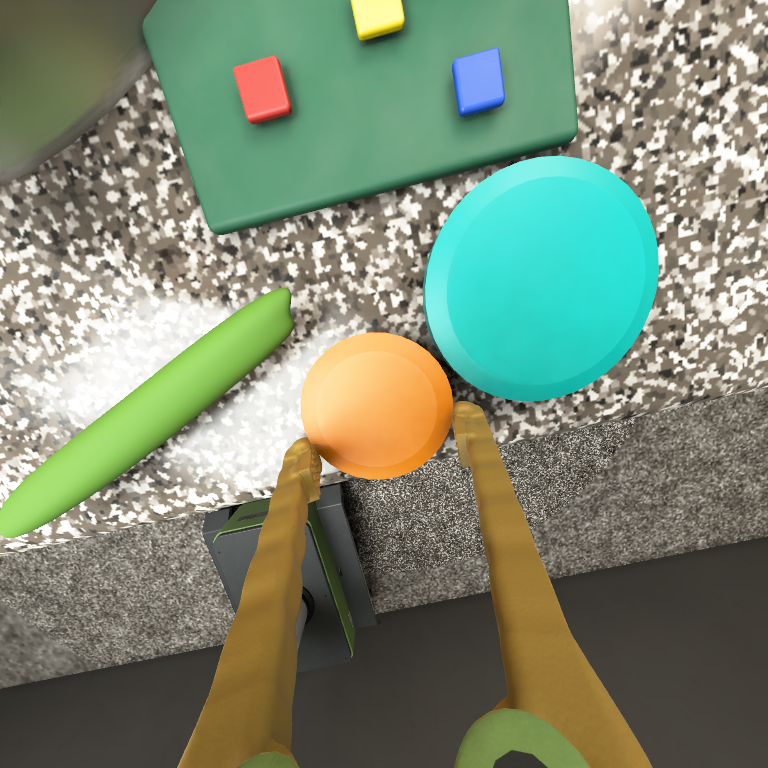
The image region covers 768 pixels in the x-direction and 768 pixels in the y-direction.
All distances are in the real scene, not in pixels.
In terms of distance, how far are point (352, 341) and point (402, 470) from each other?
8.3 centimetres

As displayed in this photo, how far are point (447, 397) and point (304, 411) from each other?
3.30 inches

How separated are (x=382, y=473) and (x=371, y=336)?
8.3 cm

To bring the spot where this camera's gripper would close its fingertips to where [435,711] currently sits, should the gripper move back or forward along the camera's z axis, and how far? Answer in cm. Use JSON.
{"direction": "forward", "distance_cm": 69.1}

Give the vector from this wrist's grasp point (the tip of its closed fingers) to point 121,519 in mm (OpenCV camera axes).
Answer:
(-186, 62, 21)

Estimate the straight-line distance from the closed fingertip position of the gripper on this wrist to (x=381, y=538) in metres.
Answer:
1.128

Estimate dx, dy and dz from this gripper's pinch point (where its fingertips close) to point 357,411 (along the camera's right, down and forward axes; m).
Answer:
(-0.016, -0.018, -0.014)

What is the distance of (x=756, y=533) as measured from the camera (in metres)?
1.129

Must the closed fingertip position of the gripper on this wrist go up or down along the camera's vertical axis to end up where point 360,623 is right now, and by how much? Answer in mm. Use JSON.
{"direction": "down", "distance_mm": 863}

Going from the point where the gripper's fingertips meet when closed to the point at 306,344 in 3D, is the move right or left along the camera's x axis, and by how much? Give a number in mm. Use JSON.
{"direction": "left", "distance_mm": 49}

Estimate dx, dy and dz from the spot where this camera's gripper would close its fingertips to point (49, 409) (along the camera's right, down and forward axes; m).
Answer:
(-0.216, -0.018, 0.004)

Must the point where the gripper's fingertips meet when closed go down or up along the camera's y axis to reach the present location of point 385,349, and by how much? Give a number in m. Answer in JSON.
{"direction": "up", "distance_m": 0.053}

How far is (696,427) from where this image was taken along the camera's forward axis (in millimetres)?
1032

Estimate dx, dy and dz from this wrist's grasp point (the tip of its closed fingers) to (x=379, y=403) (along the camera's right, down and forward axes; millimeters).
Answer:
(-3, -23, -15)

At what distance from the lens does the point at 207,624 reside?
1.205 m

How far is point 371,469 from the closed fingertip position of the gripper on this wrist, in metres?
0.021

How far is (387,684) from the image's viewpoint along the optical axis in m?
0.954

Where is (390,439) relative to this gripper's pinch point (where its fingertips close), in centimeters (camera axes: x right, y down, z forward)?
(0.3, -0.1, -1.0)

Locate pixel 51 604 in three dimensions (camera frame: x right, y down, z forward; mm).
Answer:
(-1444, 958, 1177)

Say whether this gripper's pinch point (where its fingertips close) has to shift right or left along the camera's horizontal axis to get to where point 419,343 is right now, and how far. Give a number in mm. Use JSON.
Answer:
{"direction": "right", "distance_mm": 21}
